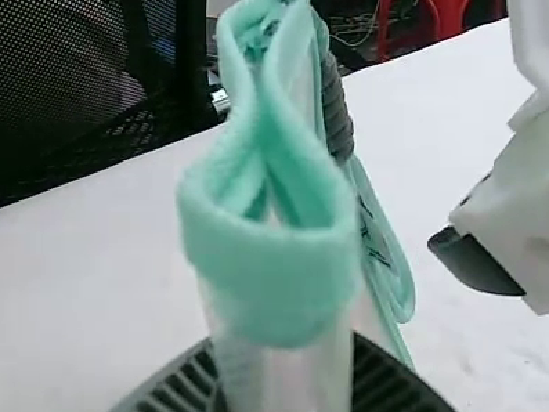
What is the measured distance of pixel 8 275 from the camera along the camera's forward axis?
0.394 meters

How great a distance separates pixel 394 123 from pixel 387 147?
0.030 metres

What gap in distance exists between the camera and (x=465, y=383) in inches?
11.50

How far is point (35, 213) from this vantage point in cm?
43.8

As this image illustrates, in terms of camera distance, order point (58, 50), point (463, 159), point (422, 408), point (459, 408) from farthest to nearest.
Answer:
point (58, 50), point (463, 159), point (459, 408), point (422, 408)

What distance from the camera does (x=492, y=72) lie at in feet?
1.630

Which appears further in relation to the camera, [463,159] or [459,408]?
[463,159]

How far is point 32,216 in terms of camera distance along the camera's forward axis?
0.437 meters

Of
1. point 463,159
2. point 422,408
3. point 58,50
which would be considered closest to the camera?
point 422,408

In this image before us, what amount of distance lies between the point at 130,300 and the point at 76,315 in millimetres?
31

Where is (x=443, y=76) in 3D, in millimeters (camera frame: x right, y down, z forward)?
(136, -105, 501)

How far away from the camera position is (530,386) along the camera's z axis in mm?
286

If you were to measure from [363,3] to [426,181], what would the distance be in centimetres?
211.3

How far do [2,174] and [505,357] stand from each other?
0.529m

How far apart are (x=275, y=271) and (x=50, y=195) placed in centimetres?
39.2

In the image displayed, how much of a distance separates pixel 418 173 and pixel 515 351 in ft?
0.483

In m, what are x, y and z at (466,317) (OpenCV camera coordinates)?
(0.100, 0.058, 0.321)

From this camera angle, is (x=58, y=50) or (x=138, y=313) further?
(x=58, y=50)

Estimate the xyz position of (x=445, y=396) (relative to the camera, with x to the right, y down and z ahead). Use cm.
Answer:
(8.0, 8.9, 28.9)

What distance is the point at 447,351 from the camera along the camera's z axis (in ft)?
1.006

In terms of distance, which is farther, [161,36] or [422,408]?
[161,36]

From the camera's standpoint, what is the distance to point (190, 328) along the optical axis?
341 mm

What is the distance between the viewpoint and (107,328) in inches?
13.79
